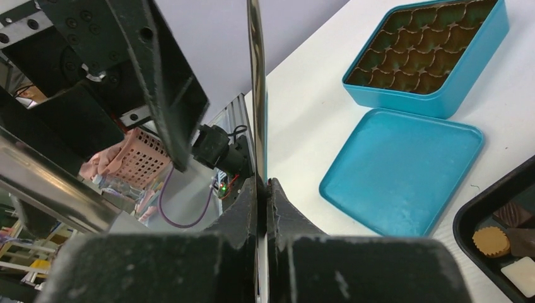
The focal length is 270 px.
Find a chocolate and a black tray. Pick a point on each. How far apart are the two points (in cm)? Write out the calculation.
Chocolate: at (511, 214), depth ≈ 27.8 cm
Black tray: at (513, 189), depth ≈ 29.1 cm
Difference in the image plane ≈ 2.8 cm
Depth difference = 29.1 - 27.8 = 1.3 cm
Total distance = sqrt(difference in the image plane^2 + depth difference^2) = sqrt(2.8^2 + 1.3^2) = 3.1 cm
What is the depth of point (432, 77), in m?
0.39
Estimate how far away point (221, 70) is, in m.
0.84
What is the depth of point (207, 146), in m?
0.58
